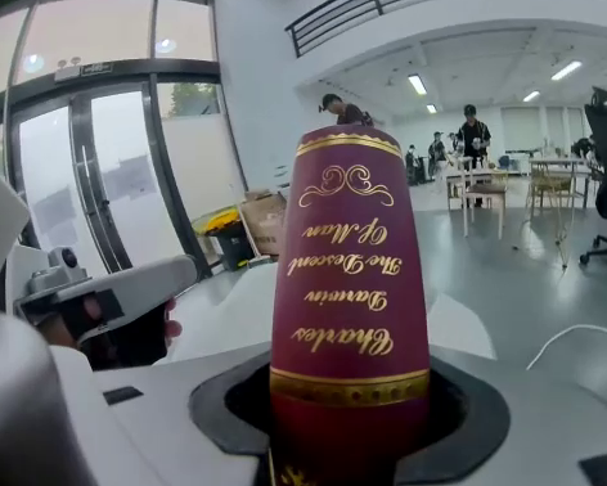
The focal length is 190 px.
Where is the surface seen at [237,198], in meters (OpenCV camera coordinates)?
(-0.949, -0.622, 2.746)

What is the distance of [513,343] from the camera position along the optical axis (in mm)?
434

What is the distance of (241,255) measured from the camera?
237.8cm

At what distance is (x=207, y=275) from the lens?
2.404 m

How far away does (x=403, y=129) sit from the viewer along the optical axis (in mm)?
5653

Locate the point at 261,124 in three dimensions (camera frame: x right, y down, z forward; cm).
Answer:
(-64.6, -166.8, 255.2)

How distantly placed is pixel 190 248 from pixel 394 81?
4.544m

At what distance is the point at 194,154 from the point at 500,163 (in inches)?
322.31

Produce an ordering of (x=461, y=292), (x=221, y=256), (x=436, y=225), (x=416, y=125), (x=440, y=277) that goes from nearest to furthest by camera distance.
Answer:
1. (x=461, y=292)
2. (x=440, y=277)
3. (x=436, y=225)
4. (x=221, y=256)
5. (x=416, y=125)

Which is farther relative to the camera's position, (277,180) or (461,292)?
(277,180)

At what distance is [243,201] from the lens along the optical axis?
9.241 ft

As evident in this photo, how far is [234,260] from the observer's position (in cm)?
234.3

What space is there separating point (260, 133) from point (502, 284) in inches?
121.82

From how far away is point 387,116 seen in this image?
571.7cm

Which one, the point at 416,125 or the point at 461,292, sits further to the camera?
the point at 416,125

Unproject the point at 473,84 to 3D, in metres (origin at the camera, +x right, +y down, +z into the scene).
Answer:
(3.791, -3.928, 2.690)

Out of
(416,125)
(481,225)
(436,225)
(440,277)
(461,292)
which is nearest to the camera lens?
(461,292)

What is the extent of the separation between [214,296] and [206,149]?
6.050 ft

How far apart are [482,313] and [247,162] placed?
2.882 meters

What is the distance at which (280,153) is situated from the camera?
2836 millimetres

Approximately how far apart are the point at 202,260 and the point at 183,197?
793mm

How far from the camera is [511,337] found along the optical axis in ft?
1.519

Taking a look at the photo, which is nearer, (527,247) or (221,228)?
(527,247)
